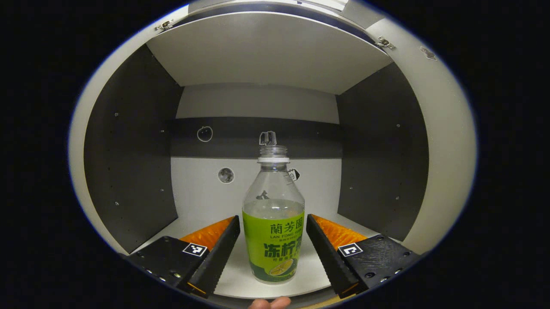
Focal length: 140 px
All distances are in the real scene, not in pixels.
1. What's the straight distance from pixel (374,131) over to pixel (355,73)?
Roughly 16.2 centimeters in a straight line.
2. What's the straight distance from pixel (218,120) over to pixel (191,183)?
Roughly 18.2 centimeters in a straight line.
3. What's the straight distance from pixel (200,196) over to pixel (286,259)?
Roughly 27.2 centimeters in a straight line.
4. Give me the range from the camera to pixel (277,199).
10.7 centimeters.
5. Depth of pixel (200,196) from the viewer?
Roughly 28.8 centimeters.
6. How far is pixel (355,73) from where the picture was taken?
22.6 centimeters from the camera.
